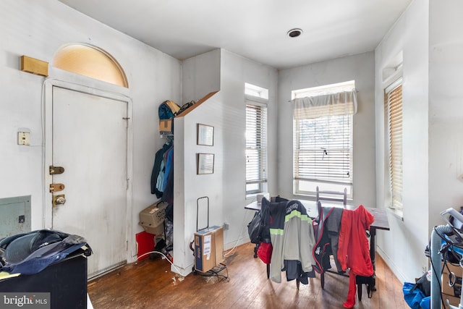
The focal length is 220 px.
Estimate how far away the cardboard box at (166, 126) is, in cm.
313.1
